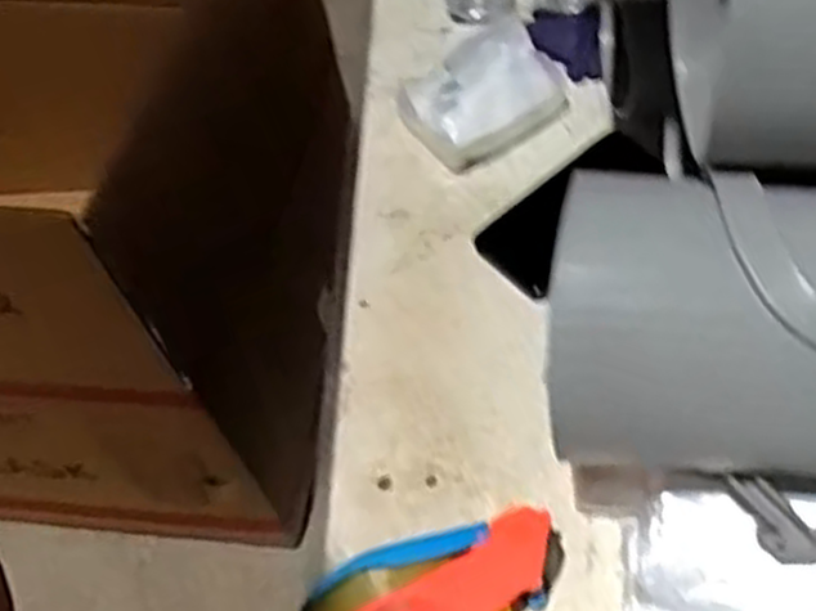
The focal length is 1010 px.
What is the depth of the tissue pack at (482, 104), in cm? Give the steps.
Opposite edges: (424, 146), (544, 55)
Real span ≈ 12.8 cm
Span in pixels = √((544 - 424)² + (146 - 55)²) = 151 px
Depth = focal length × real span / span in pixels = 1010 × 12.8 / 151 = 85.6 cm
